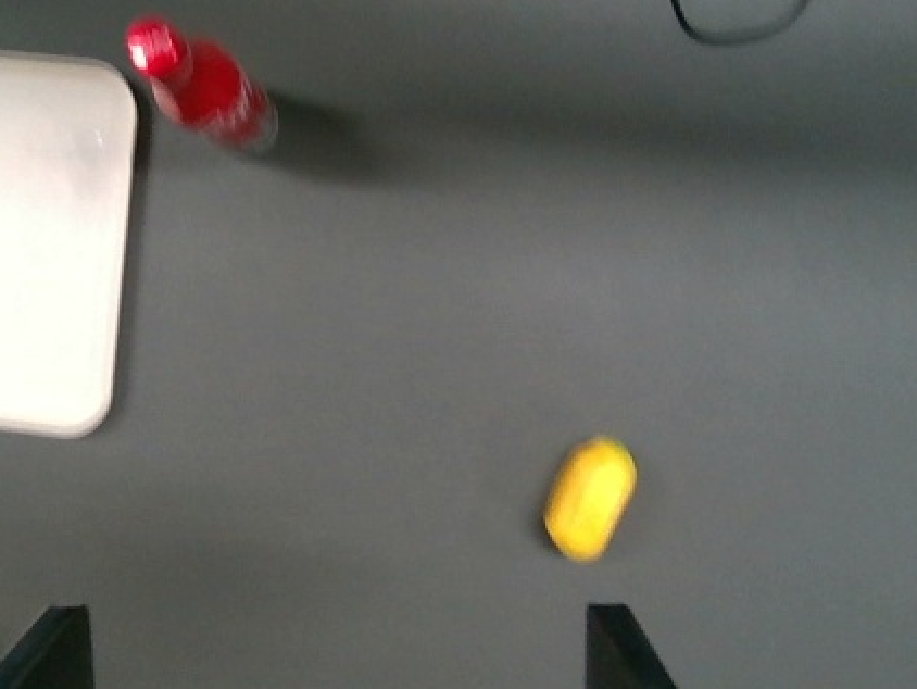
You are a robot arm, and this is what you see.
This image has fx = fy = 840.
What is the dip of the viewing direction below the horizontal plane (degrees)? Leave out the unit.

86

